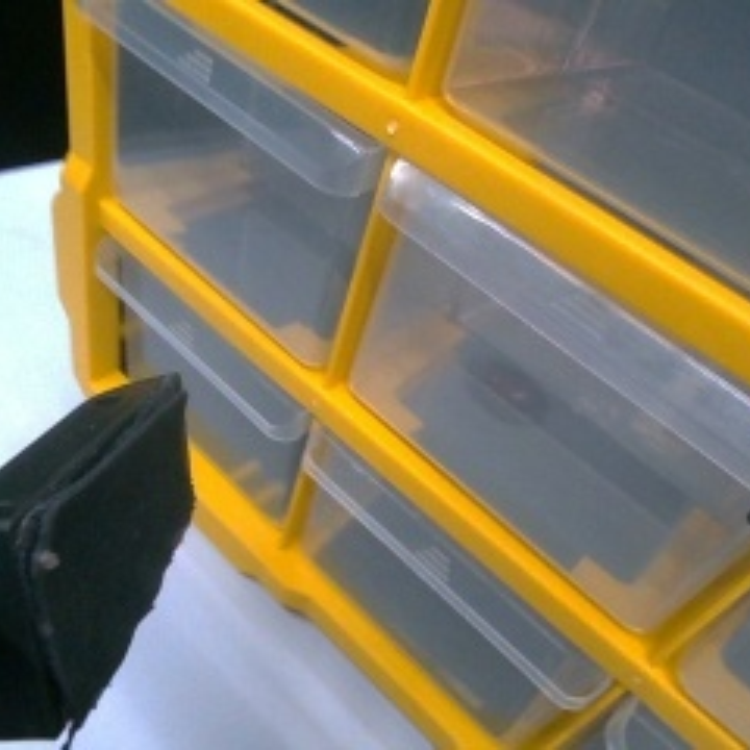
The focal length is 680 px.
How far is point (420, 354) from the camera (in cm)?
19.1
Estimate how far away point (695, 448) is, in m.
0.136
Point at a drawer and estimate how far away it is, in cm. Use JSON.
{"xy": [601, 439], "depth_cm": 16.3}
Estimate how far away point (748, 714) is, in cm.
16.5
